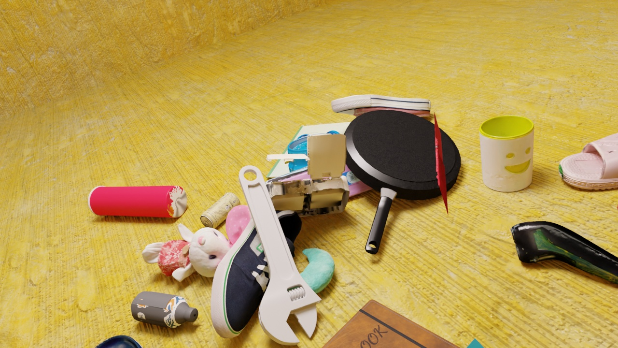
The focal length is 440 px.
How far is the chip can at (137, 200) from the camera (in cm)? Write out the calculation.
Opposite edges: (87, 201), (187, 201)
Real size parallel to the image plane ≈ 21.8 cm
Size in pixels = 187 - 87 = 100 px
Distance = focal length * real size / size in pixels = 440 * 21.8 / 100 = 95.9 cm
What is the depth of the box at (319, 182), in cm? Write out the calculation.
Opposite edges: (266, 185), (348, 185)
Real size parallel to the image plane ≈ 13.7 cm
Size in pixels = 348 - 266 = 82 px
Distance = focal length * real size / size in pixels = 440 * 13.7 / 82 = 73.5 cm
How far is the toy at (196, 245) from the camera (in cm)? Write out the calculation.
Opposite edges: (142, 253), (250, 219)
Real size parallel to the image plane ≈ 19.0 cm
Size in pixels = sqrt((250 - 142)^2 + (253 - 219)^2) = 113 px
Distance = focal length * real size / size in pixels = 440 * 19.0 / 113 = 74.0 cm
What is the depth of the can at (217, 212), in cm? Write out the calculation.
Opposite edges: (203, 225), (237, 196)
Real size parallel to the image plane ≈ 8.8 cm
Size in pixels = sqrt((237 - 203)^2 + (225 - 196)^2) = 45 px
Distance = focal length * real size / size in pixels = 440 * 8.8 / 45 = 86.0 cm
